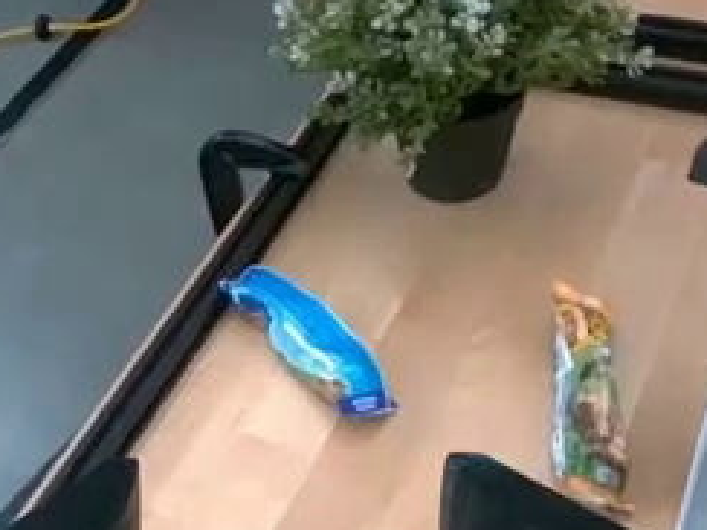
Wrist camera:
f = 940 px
[request] Tell me the distance from the viewpoint to the point at (175, 10). Report lengths in inches.
[reply] 100.7 inches
[request] Please identify which of the green-brown bar near (583, 392) and the point at (357, 288) is nearest the camera.
[reply] the green-brown bar near (583, 392)
[request] does the point at (268, 13) sit further than 200 inches away from the lens
[reply] no
[request] what depth is the point at (389, 276) at
Report lengths in inches.
[reply] 24.2 inches
[request] How far into the scene is the point at (398, 279), counting from the camera, in inches?
[reply] 24.1 inches
[request] Are the camera and the point at (372, 351) separated by more than 40 inches?
[reply] no
[request] distance camera the point at (525, 288)
Report lengths in inches.
[reply] 23.6 inches
